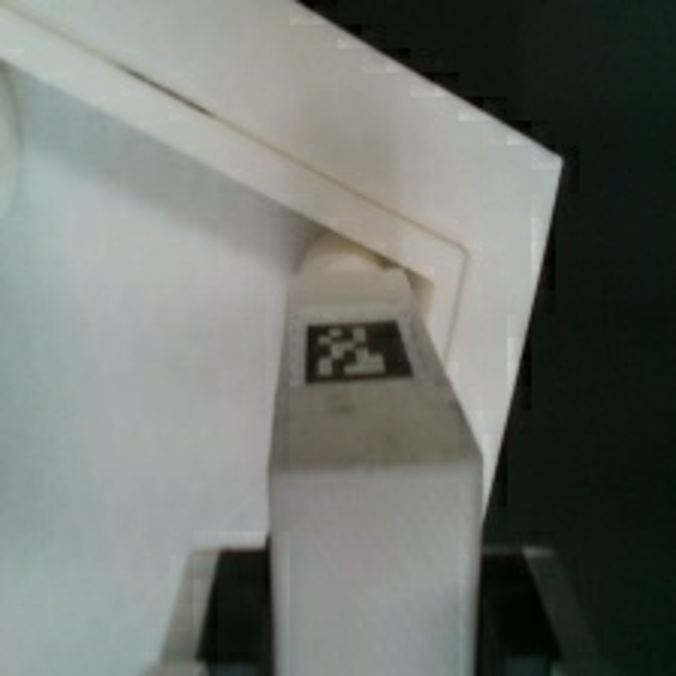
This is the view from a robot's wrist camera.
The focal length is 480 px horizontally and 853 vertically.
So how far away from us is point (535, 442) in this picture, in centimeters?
17.4 cm
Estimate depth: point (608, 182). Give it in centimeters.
16.1 cm
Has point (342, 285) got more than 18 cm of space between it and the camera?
no
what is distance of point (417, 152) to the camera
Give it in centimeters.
12.7 cm
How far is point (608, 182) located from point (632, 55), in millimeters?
24 mm
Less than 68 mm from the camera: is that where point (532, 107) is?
no
